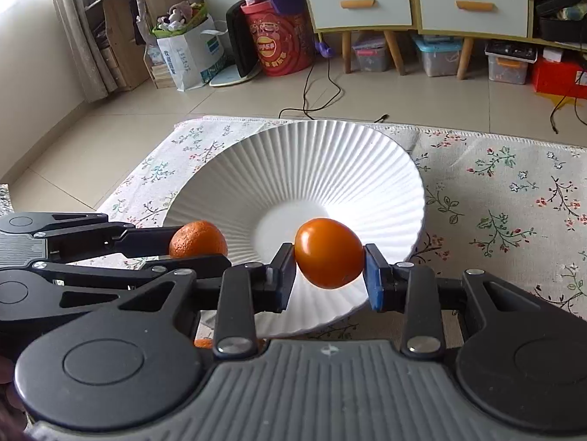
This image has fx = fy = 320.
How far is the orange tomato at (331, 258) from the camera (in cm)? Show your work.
Real size ~ 3.3 cm
Edge pixels: (311, 220), (345, 284)
Apparent size = sqrt((345 - 311)**2 + (284 - 220)**2) = 72 px
Distance from the camera = focal length * real size / apparent size = 320 * 3.3 / 72 = 14.7 cm
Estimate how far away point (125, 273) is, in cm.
12.0
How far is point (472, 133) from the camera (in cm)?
30.7
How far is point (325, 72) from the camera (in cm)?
125.9
